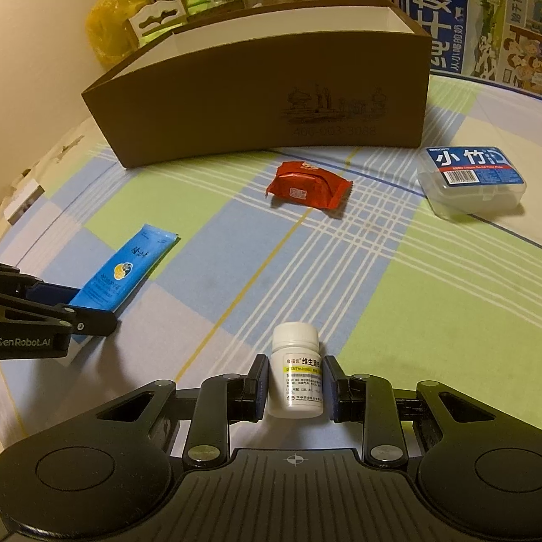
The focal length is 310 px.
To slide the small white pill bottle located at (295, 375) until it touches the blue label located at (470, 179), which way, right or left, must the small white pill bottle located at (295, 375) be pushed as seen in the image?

Right.

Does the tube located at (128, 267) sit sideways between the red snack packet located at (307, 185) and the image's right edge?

No.

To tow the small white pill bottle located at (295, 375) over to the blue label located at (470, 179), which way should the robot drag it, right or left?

Right.

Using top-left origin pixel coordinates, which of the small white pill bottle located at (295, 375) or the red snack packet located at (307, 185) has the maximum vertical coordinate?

The small white pill bottle.

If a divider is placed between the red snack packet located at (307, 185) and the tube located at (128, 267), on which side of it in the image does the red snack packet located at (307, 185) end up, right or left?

Right.

